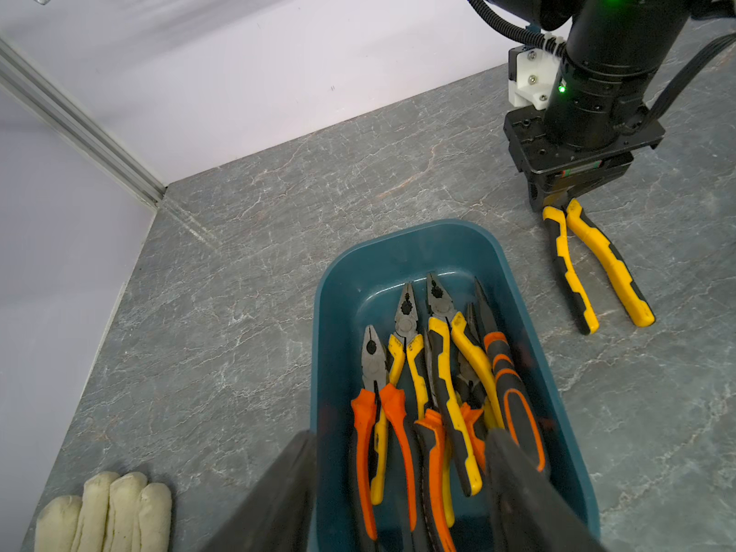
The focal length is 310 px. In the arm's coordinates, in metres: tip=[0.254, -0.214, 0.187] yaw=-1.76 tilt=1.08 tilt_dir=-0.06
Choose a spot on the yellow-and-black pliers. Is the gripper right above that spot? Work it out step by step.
Yellow-and-black pliers: at (612, 261)
Going straight down, the gripper lands at: (443, 473)
Gap right in the image ≈ 0.159 m
Gap up in the image ≈ 0.146 m
Image right, in the arm's axes = (cos(yaw), sin(yaw)) = (cos(-1.76), sin(-1.76)) = (-0.188, -0.982)
Image up, in the arm's axes = (-sin(yaw), cos(yaw)) = (0.982, -0.188)
Move = gap right × image right + gap up × image up = 0.159 × (-0.188, -0.982) + 0.146 × (0.982, -0.188) = (0.113, -0.184) m
Goal = tip + move = (0.254, -0.214) + (0.113, -0.184) = (0.367, -0.398) m
Distance to move = √(0.113² + (-0.184)²) = 0.216 m
Lined up (within 0.02 m)? 0.216 ≥ 0.02, so no
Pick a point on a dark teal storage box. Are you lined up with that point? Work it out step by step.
Dark teal storage box: at (452, 248)
Going straight down, the gripper lands at: (443, 473)
Gap right in the image ≈ 0.026 m
Gap up in the image ≈ 0.177 m
Image right, in the arm's axes = (cos(yaw), sin(yaw)) = (cos(-1.76), sin(-1.76)) = (-0.188, -0.982)
Image up, in the arm's axes = (-sin(yaw), cos(yaw)) = (0.982, -0.188)
Move = gap right × image right + gap up × image up = 0.026 × (-0.188, -0.982) + 0.177 × (0.982, -0.188) = (0.169, -0.059) m
Goal = tip + move = (0.254, -0.214) + (0.169, -0.059) = (0.423, -0.273) m
Distance to move = √(0.169² + (-0.059)²) = 0.179 m
Lined up (within 0.02 m)? 0.179 ≥ 0.02, so no
